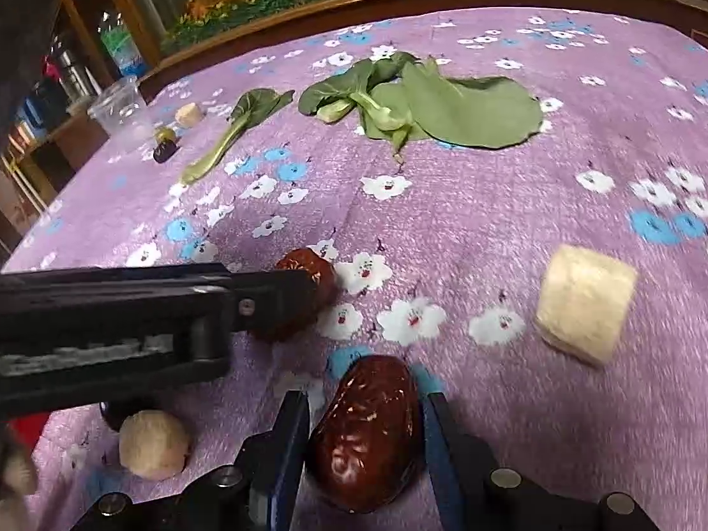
Question: Compared to 20 millimeters, is the brown date at (365, 447) wider?
Answer: yep

Question: As seen in the photo, which lies farther from the camera: the purple floral cloth at (631, 147) or the brown date at (365, 447)?
Answer: purple floral cloth

